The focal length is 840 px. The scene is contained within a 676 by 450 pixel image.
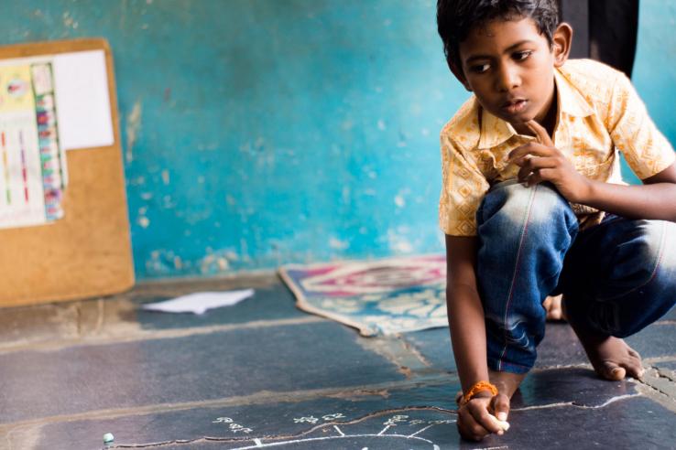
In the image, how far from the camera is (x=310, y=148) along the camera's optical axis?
9.44ft

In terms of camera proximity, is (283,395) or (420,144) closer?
(283,395)

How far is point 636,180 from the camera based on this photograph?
302cm

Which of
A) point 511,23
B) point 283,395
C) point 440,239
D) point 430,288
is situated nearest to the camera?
point 511,23

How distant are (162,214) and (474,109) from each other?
5.15ft

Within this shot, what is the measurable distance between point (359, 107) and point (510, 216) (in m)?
1.53

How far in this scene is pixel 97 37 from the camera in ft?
8.92

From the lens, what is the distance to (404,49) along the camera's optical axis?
2.86 m

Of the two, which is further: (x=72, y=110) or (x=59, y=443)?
(x=72, y=110)

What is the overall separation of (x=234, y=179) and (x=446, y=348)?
1.20m

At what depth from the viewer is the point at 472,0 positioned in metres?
1.39

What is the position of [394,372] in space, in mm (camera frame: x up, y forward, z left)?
(-314, 1774, -120)

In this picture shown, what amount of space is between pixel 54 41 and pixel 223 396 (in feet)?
5.00

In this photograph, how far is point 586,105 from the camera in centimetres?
149

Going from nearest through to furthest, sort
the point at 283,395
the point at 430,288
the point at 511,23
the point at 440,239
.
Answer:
the point at 511,23, the point at 283,395, the point at 430,288, the point at 440,239

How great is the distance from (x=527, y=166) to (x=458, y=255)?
221 mm

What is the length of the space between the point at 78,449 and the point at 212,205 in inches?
58.4

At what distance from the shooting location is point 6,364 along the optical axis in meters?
2.03

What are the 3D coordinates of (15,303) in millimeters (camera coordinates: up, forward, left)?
(-251, 2678, 1034)

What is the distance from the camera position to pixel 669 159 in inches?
58.1

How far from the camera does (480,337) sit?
1411mm

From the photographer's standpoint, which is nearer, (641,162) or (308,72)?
(641,162)

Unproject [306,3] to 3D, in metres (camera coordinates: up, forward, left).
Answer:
(0.75, 2.80, 0.11)
